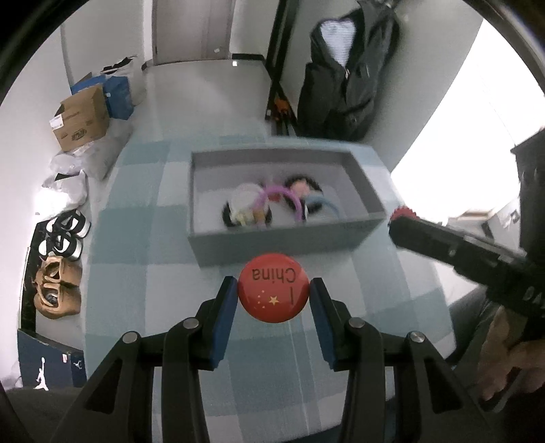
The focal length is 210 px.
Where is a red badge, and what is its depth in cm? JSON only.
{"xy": [273, 283], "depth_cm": 11.7}
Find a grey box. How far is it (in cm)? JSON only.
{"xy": [216, 172], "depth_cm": 21.4}
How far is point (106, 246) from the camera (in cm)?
17.6
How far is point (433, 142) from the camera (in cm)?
34.7
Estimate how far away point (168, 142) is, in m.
0.27
